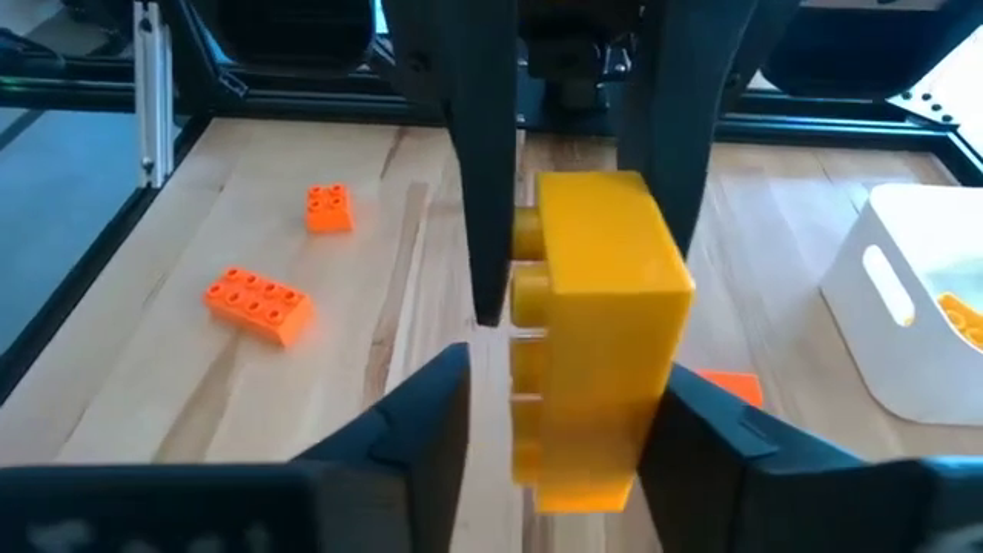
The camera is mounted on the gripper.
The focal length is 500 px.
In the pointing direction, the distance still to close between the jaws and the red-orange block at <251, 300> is 20 centimeters.
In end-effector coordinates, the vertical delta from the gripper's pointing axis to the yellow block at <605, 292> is 3 centimeters up.
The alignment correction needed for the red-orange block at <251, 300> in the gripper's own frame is 18 centimeters left and 7 centimeters down.
